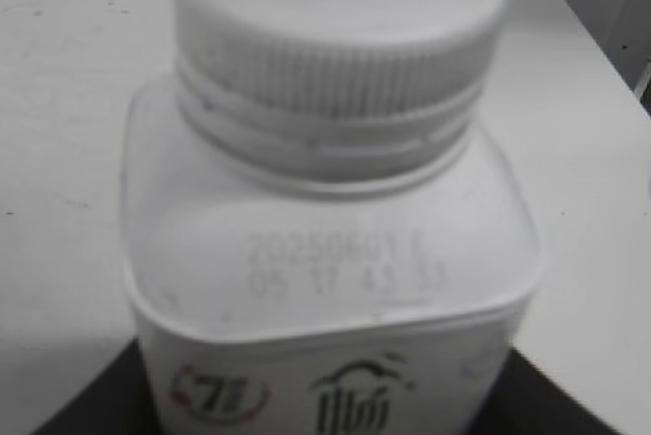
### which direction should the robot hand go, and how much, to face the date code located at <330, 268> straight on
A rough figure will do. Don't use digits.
right zero centimetres, up four centimetres

